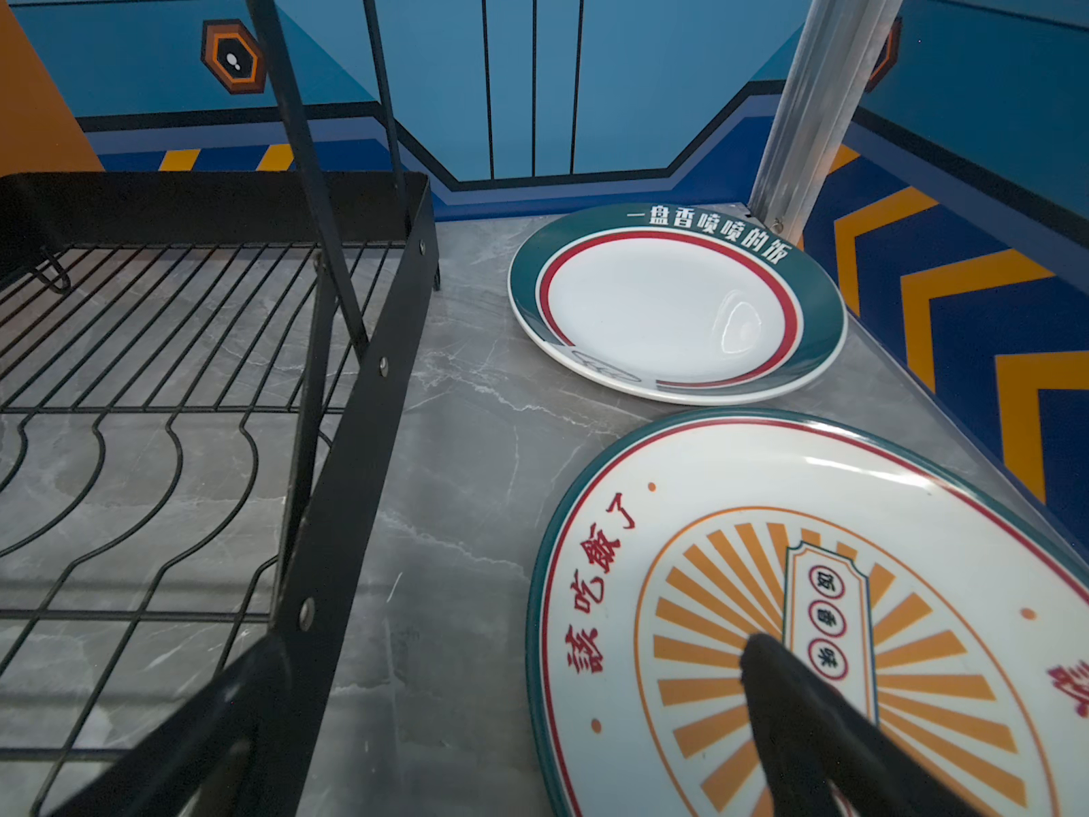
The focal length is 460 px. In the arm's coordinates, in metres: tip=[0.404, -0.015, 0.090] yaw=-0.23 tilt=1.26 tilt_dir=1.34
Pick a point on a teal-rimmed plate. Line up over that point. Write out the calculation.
Teal-rimmed plate: pixel (672, 301)
Spot straight below the gripper: (523, 750)
Gap right in the image ≈ 0.103 m
Gap up in the image ≈ 0.232 m
Image right, in the arm's axes = (cos(yaw), sin(yaw)) = (cos(-0.23), sin(-0.23)) = (0.974, -0.228)
Image up, in the arm's axes = (-sin(yaw), cos(yaw)) = (0.228, 0.974)
Move = gap right × image right + gap up × image up = 0.103 × (0.974, -0.228) + 0.232 × (0.228, 0.974) = (0.153, 0.202) m
New position = tip + move = (0.404, -0.015) + (0.153, 0.202) = (0.557, 0.187) m
Length of the move = √(0.153² + 0.202²) = 0.253 m
Lined up to begin with (within 0.02 m)? 0.253 ≥ 0.02, so no
